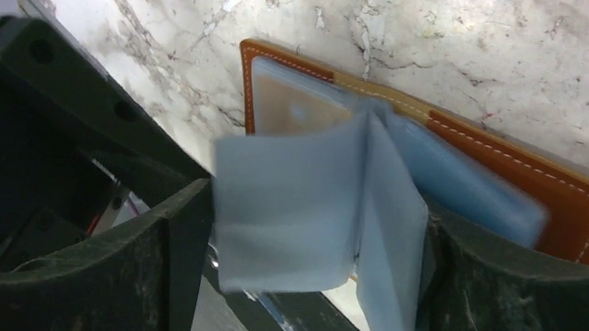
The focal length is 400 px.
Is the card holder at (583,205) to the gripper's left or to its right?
right
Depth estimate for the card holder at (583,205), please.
10.6 cm
